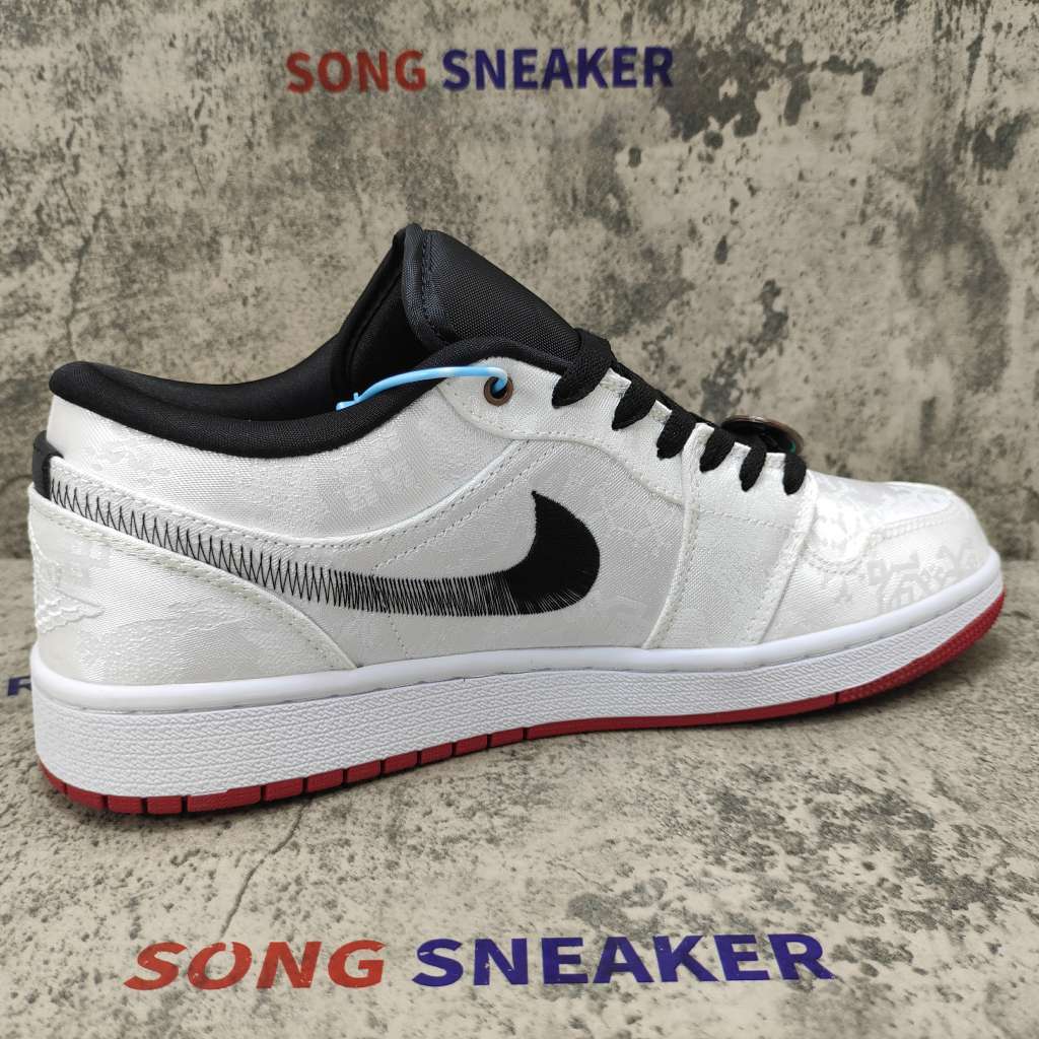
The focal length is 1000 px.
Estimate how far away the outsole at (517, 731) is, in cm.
29.6
